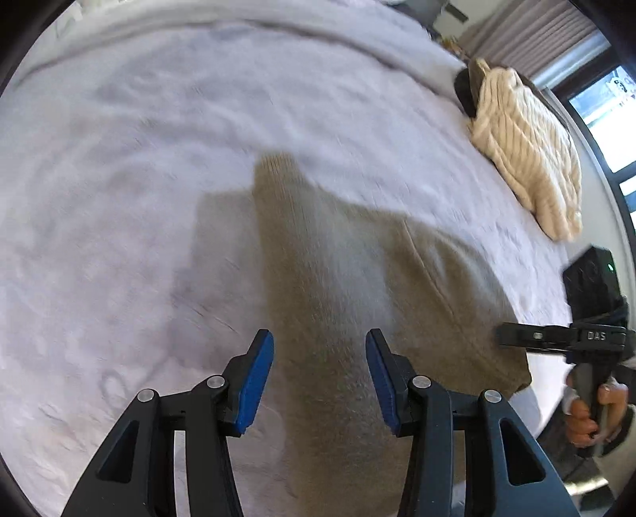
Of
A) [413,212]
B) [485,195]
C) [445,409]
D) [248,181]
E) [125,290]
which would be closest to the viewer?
[445,409]

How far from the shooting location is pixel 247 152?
0.631 feet

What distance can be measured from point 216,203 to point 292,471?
0.677ft

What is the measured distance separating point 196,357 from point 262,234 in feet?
0.336

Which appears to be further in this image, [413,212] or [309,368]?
[413,212]

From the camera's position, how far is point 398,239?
217 millimetres

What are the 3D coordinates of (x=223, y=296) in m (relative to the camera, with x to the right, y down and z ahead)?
(-0.069, 0.018, 0.163)

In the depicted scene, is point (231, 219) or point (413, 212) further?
point (413, 212)

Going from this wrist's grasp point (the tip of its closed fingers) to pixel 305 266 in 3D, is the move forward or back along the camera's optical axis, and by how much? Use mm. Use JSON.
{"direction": "forward", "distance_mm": 45}

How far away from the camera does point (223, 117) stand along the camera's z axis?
19.3 centimetres

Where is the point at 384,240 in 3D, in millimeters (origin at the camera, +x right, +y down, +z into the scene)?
(56, -26, 211)

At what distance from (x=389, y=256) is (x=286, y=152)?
0.133 meters

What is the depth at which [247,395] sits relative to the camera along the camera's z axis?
0.232 feet

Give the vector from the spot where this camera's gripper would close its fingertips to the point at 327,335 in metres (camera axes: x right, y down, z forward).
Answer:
(0.004, 0.009, 0.034)

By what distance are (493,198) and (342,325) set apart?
36.6cm

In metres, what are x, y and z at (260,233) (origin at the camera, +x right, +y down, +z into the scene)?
(-0.047, -0.029, 0.183)

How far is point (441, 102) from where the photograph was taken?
1.286 feet

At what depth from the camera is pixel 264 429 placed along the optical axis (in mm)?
131

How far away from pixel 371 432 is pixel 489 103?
2.030 feet

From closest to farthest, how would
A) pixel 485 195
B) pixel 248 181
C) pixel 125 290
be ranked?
pixel 125 290 → pixel 248 181 → pixel 485 195

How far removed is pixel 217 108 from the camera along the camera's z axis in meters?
0.192

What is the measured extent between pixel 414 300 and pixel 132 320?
221 mm

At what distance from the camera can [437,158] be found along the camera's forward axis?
0.986ft

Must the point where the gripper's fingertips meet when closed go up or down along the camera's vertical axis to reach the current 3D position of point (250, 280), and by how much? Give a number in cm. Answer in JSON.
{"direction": "up", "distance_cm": 2.8}

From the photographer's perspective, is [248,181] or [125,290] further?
[248,181]

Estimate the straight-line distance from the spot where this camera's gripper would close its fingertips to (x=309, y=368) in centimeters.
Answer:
3.9

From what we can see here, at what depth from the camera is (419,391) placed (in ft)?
0.216
